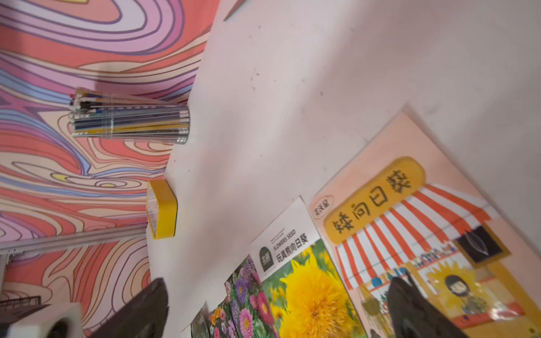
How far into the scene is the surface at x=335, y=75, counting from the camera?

Roughly 0.195 m.

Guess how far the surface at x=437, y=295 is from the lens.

Roughly 0.137 m.

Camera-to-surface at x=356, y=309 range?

Maybe 0.181 m.

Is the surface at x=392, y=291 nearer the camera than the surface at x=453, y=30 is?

Yes.

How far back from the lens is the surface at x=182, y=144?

Roughly 0.528 m from the viewpoint.

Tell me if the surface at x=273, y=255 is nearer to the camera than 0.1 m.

No.

